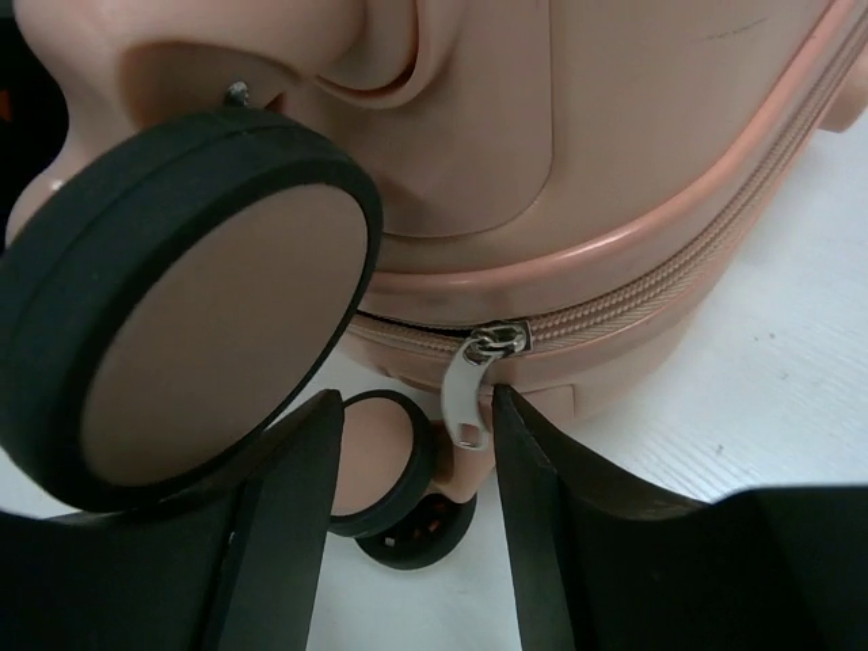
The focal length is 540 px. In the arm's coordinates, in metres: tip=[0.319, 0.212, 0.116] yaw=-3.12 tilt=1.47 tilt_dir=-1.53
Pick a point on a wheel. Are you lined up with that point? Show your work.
Wheel: at (426, 536)
Spot straight below the gripper: (418, 390)
Offset right in the picture ≈ -0.015 m
Offset up in the picture ≈ -0.021 m
Picture right, in the arm's axes = (cos(yaw), sin(yaw)) = (cos(-3.12), sin(-3.12)) = (-1.000, -0.022)
Picture up, in the arm's axes = (-sin(yaw), cos(yaw)) = (0.022, -1.000)
Move = offset right × picture right + offset up × picture up = -0.015 × (-1.000, -0.022) + (-0.021) × (0.022, -1.000) = (0.015, 0.021) m
Goal = tip + move = (0.319, 0.212) + (0.015, 0.021) = (0.334, 0.233) m
Length of the move = √(0.015² + 0.021²) = 0.026 m
Lined up (within 0.02 m)? 0.026 ≥ 0.02, so no
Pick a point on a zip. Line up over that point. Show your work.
Zip: at (471, 349)
Spot straight below the gripper: (418, 390)
Offset right in the picture ≈ 0.017 m
Offset up in the picture ≈ 0.003 m
Picture right, in the arm's axes = (cos(yaw), sin(yaw)) = (cos(-3.12), sin(-3.12)) = (-1.000, -0.022)
Picture up, in the arm's axes = (-sin(yaw), cos(yaw)) = (0.022, -1.000)
Move = offset right × picture right + offset up × picture up = 0.017 × (-1.000, -0.022) + 0.003 × (0.022, -1.000) = (-0.017, -0.003) m
Goal = tip + move = (0.319, 0.212) + (-0.017, -0.003) = (0.302, 0.209) m
Length of the move = √((-0.017)² + (-0.003)²) = 0.017 m
Already lined up (within 0.02 m)? 0.017 < 0.02, so yes
